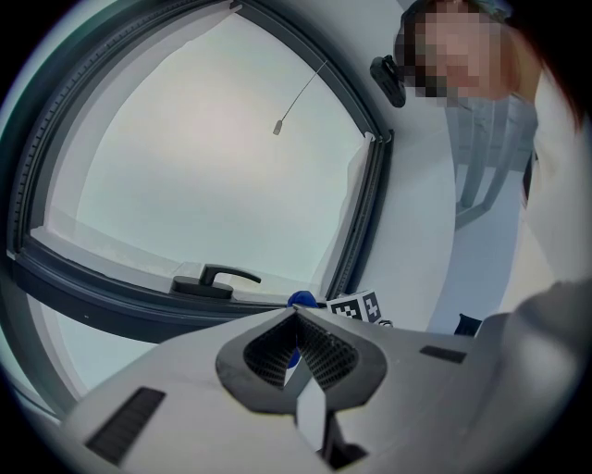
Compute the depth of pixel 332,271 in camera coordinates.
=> Along the camera's viewing axis, pixel 332,271 is 47.9cm out.
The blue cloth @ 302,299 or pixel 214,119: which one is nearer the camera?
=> Between the blue cloth @ 302,299 and pixel 214,119, the lens is nearest to pixel 214,119.
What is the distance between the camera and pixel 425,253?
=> From the lens, pixel 425,253 is about 33.0cm away.
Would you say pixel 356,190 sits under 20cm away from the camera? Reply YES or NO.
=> NO
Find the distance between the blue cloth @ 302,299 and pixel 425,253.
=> Between the blue cloth @ 302,299 and pixel 425,253, the distance is 38.8cm.
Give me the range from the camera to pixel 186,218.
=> In this image, the depth of pixel 186,218 is roughly 22.1cm.
